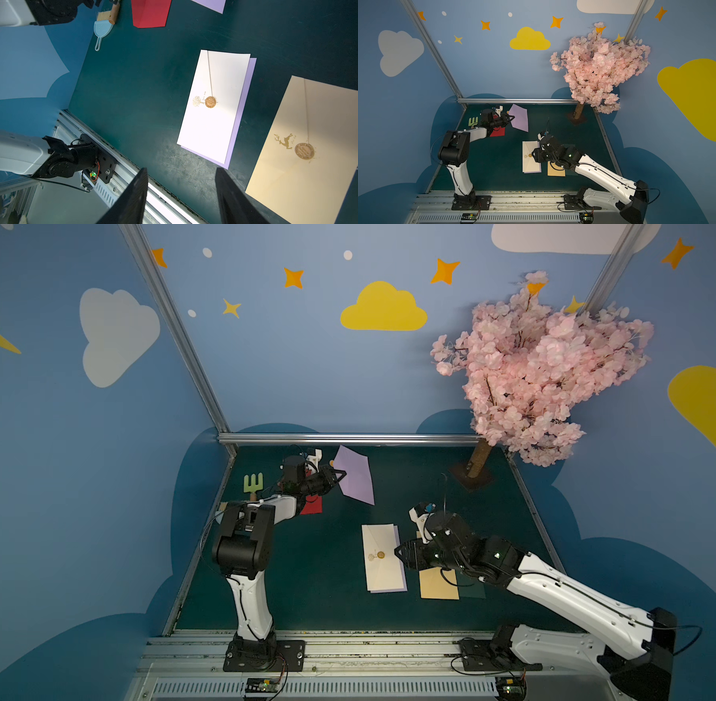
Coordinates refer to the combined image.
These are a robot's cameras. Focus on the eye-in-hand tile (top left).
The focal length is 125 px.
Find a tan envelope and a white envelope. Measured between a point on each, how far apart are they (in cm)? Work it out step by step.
Tan envelope: at (301, 174), depth ≈ 21.0 cm
White envelope: at (214, 120), depth ≈ 28.0 cm
Offset across the image ≈ 14.7 cm
Depth offset = 28.0 − 21.0 = 7.0 cm
Distance = √(offset across the image² + depth offset²) = √(14.7² + 7.0²) = 16.3 cm
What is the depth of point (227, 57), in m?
0.290
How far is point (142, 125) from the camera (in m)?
0.363
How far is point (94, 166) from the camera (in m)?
0.399
